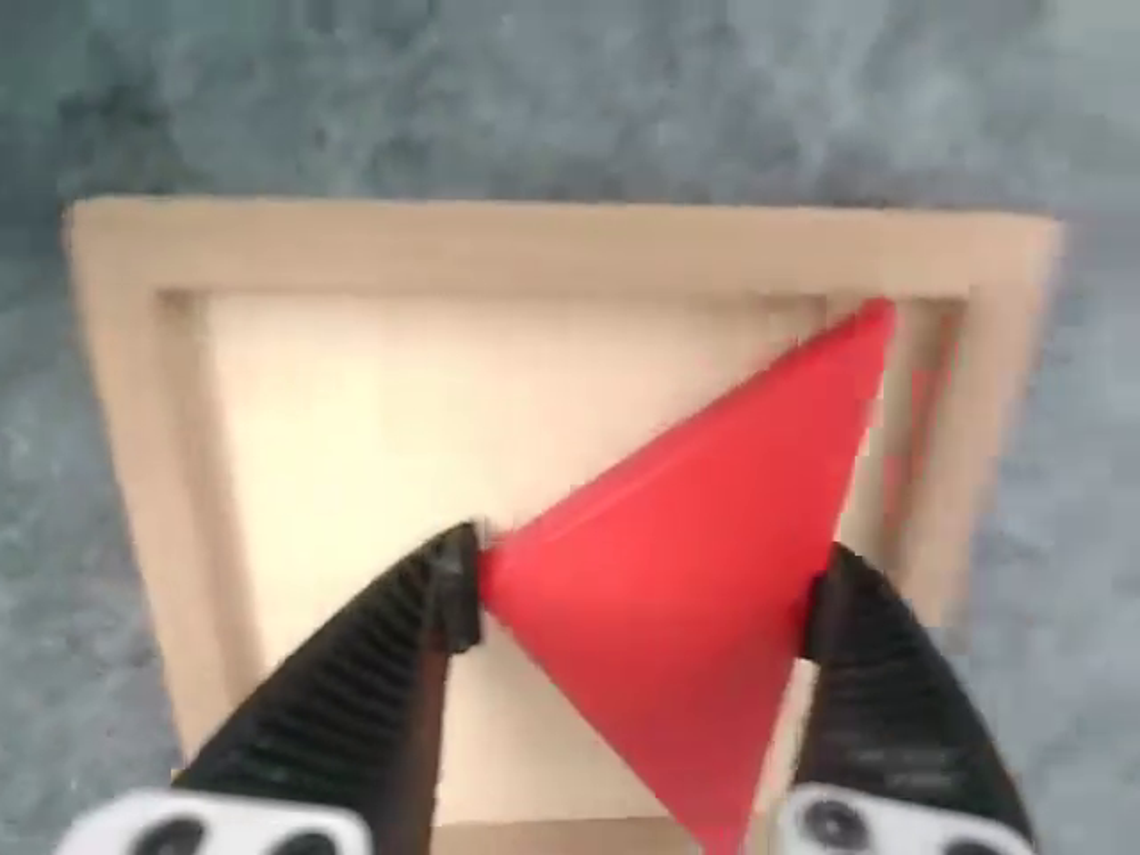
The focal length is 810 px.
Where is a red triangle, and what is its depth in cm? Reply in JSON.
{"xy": [654, 592], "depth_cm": 12.5}
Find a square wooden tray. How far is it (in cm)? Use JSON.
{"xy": [333, 382], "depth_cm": 11.9}
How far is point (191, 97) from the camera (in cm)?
10.2
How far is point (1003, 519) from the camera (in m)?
0.14
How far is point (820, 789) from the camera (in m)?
0.08
